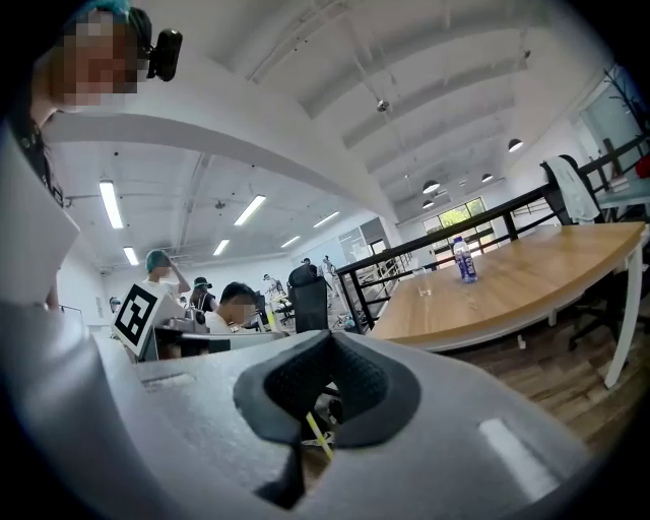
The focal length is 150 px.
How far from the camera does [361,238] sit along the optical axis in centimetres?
633.1

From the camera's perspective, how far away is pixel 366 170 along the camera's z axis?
4.743 metres

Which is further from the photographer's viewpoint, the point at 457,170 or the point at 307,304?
the point at 457,170

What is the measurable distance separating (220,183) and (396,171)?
5.836 m

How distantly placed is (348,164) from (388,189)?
3.688 m

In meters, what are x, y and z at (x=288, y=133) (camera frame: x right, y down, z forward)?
(-0.485, -1.595, 1.656)

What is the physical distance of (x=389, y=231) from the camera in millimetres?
6109

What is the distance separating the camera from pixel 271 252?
673.5 cm

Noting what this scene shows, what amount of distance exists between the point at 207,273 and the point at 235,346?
706.1cm

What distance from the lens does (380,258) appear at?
152.1cm

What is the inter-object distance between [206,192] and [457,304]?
15.907 feet

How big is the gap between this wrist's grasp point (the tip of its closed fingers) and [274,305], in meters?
5.789

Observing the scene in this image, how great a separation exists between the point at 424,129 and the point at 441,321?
558.5 centimetres

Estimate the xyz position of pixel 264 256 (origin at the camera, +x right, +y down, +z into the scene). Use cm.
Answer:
(-289.1, 0.1, 690.6)

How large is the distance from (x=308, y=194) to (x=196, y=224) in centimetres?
400.2

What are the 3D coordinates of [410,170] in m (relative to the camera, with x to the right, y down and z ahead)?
(3.280, -3.358, 5.088)

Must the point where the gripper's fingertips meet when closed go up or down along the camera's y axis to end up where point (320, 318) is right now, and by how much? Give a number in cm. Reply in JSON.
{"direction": "down", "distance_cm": 51.0}

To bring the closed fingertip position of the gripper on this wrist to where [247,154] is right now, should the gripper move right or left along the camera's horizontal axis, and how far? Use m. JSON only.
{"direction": "left", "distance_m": 0.749}

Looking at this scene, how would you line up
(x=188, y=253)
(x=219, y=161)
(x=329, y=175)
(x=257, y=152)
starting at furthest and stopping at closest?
1. (x=188, y=253)
2. (x=219, y=161)
3. (x=329, y=175)
4. (x=257, y=152)

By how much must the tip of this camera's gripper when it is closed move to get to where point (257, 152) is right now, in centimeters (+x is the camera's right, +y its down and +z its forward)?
(-65.5, -105.0, 113.8)

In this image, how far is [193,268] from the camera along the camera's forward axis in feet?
16.511

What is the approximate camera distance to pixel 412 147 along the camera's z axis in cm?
407.5

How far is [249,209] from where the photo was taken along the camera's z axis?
3545 millimetres

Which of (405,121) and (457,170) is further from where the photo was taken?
(457,170)

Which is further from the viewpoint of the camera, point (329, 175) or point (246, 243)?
point (246, 243)

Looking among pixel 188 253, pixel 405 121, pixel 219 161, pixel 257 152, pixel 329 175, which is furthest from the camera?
pixel 188 253

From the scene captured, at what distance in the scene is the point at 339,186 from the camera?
2.383 meters
